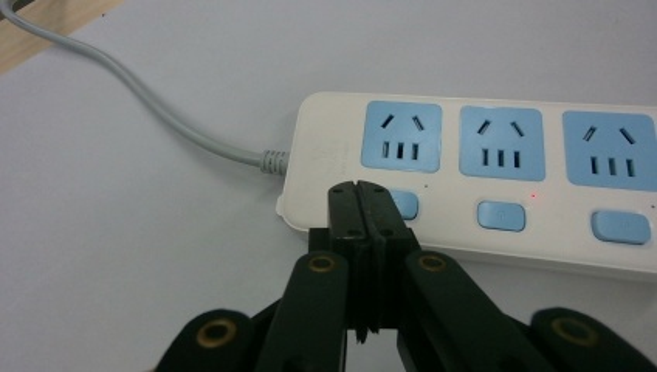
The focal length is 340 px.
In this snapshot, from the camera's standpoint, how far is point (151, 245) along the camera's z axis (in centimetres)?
18.5

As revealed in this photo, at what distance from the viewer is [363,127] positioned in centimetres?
15.7

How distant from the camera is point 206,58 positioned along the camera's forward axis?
22.5 cm

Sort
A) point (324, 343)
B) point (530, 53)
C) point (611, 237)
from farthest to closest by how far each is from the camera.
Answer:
point (530, 53) > point (611, 237) > point (324, 343)

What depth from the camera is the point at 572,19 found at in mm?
199

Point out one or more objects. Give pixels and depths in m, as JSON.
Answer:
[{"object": "strip", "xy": [498, 163], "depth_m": 0.142}, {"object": "small red light", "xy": [533, 196], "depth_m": 0.136}]

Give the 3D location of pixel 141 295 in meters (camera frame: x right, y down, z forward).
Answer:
(-0.098, 0.057, 0.176)

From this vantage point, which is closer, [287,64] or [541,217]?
[541,217]

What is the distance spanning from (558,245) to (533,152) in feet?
0.13

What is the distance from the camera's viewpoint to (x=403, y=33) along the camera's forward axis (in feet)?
0.69

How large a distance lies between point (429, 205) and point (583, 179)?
62mm

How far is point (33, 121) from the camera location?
22.8cm

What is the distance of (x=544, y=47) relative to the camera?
193mm

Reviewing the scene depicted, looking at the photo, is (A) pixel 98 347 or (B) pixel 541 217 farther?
(A) pixel 98 347

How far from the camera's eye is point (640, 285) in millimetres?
147

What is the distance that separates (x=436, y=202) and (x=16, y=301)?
229 millimetres

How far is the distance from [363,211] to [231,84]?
0.16 m

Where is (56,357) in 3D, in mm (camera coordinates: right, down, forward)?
(-139, 88, 171)
